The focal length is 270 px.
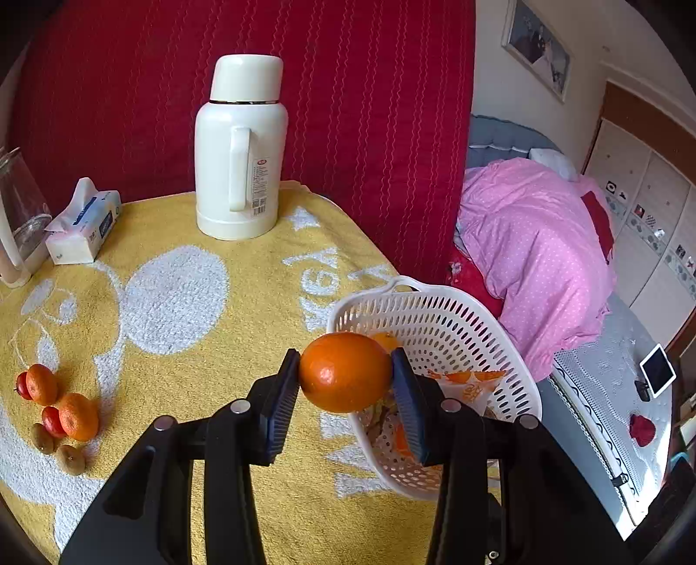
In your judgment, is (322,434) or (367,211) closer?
(322,434)

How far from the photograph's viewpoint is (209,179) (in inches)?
11.05

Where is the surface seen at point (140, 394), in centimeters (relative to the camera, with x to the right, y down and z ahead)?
(-17.5, 9.2, 16.6)

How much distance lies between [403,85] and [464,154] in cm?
39.4

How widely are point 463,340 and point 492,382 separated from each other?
4.04 inches

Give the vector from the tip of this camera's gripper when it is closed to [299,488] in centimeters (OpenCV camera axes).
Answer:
(-3.3, 11.2, 2.2)

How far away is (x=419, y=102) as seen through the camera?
0.751m

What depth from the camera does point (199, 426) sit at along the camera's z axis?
70 millimetres

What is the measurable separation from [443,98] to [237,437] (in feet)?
3.632

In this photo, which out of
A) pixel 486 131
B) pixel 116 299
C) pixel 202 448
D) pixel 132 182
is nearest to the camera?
pixel 202 448

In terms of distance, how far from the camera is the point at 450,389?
0.160 metres

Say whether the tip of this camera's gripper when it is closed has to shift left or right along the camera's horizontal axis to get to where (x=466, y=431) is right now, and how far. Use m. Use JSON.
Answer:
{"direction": "right", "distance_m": 0.035}

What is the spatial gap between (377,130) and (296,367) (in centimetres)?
84.9

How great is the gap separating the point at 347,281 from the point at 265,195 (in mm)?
156

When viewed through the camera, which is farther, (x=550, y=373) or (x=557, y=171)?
(x=557, y=171)

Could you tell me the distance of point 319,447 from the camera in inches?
7.07

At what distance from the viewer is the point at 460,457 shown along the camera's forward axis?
54 millimetres

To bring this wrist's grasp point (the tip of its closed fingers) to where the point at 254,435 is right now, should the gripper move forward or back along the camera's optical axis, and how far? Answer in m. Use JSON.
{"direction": "back", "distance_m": 0.064}

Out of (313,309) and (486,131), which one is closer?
(313,309)

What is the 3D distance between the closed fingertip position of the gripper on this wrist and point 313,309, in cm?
15.4

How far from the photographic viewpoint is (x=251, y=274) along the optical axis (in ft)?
0.962

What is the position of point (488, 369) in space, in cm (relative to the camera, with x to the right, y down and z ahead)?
(13.9, 8.0, 22.4)

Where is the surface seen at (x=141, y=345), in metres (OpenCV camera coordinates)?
(-0.195, 0.056, 0.197)

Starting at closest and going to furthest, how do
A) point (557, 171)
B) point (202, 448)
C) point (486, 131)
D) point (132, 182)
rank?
point (202, 448) < point (132, 182) < point (486, 131) < point (557, 171)

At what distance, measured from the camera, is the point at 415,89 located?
0.721 meters

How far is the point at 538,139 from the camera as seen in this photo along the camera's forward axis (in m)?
1.326

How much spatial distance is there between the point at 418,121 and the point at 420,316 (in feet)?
2.721
